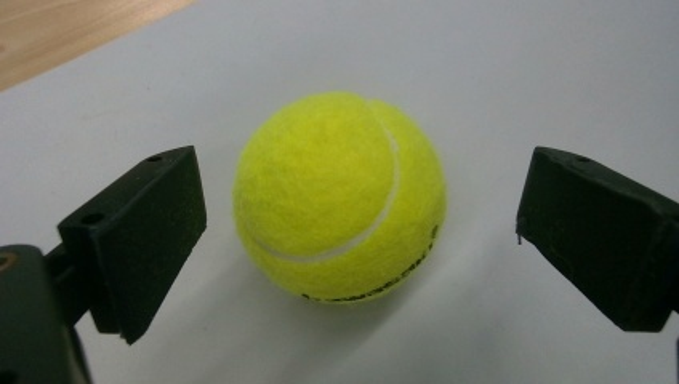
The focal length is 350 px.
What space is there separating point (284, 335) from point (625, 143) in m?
0.178

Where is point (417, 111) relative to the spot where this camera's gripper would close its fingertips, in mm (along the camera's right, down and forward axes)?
(33, -34, 59)

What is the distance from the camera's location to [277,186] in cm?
8.4

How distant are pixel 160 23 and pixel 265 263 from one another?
0.161 m

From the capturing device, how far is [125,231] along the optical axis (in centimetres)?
6.3

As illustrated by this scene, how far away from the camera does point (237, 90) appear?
0.168 m

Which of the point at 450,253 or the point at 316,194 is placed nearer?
the point at 316,194

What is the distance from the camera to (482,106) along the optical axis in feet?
0.557

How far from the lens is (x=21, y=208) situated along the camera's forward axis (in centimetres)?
14.1

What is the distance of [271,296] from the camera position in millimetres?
131

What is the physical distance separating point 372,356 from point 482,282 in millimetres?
52

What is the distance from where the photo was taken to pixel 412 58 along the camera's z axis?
18.0cm

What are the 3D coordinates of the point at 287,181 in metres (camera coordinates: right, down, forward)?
(-0.012, -0.003, 0.083)

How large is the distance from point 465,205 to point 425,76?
2.79 inches

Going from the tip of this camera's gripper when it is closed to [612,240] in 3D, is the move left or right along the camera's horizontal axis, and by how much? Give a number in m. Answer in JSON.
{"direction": "right", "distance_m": 0.049}

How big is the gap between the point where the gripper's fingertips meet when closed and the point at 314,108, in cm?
2.6

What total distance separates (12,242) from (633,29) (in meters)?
0.320

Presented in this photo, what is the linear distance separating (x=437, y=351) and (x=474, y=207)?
0.061m

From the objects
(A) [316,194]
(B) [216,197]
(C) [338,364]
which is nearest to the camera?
(A) [316,194]

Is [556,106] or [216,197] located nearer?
[216,197]

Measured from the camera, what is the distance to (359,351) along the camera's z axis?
125 mm

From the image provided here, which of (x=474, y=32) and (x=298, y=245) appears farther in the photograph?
(x=474, y=32)

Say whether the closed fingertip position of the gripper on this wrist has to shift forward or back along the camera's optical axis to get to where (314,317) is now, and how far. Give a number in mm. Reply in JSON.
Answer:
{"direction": "forward", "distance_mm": 21}

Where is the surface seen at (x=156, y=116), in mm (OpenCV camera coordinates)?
(-85, -35, 161)

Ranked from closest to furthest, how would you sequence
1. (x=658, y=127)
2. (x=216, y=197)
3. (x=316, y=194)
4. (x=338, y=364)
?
(x=316, y=194)
(x=338, y=364)
(x=216, y=197)
(x=658, y=127)

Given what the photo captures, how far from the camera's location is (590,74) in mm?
180

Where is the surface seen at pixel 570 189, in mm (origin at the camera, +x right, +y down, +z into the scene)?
(51, -1, 76)
